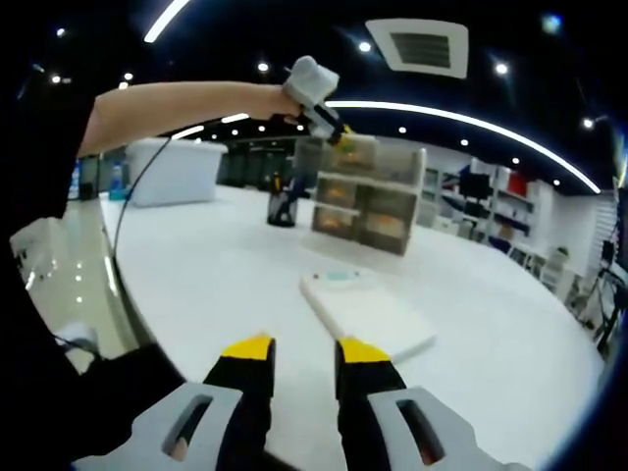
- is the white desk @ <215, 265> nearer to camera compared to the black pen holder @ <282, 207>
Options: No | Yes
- Yes
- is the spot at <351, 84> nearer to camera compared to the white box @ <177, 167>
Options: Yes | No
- No
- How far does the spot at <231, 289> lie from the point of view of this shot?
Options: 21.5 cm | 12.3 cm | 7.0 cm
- 21.5 cm
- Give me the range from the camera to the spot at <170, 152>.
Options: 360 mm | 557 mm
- 557 mm
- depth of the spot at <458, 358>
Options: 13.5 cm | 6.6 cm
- 13.5 cm
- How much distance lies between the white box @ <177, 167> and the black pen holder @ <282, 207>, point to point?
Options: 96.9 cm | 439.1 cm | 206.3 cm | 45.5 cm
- 45.5 cm
